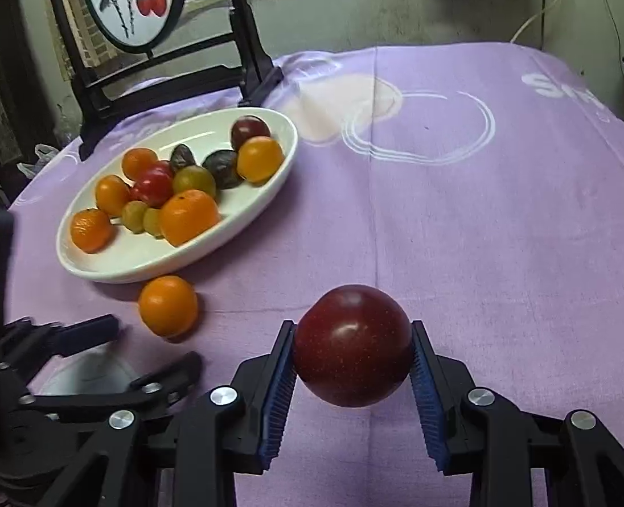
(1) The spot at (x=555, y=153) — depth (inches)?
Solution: 9.3 in
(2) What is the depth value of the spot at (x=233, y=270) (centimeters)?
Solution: 24.1 cm
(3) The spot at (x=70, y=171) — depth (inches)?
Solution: 19.0 in
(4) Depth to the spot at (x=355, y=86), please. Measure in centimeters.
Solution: 38.7 cm
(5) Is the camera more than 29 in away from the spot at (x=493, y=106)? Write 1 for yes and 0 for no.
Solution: 0
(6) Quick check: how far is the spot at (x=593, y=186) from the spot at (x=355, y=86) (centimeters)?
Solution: 29.0 cm
